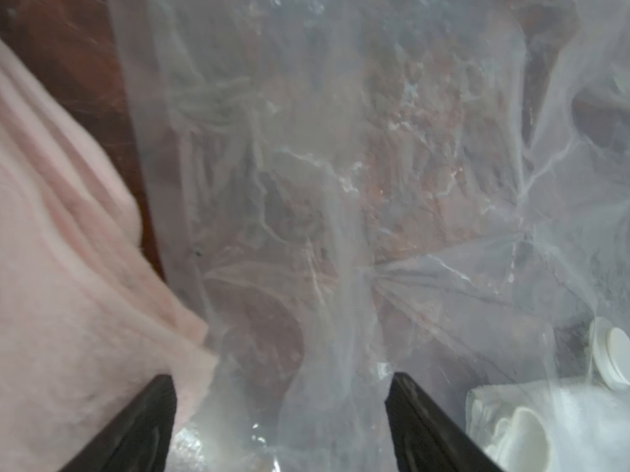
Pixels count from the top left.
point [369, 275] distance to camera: 171 millimetres
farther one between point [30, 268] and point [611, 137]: Point [611, 137]
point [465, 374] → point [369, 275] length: 104 millimetres
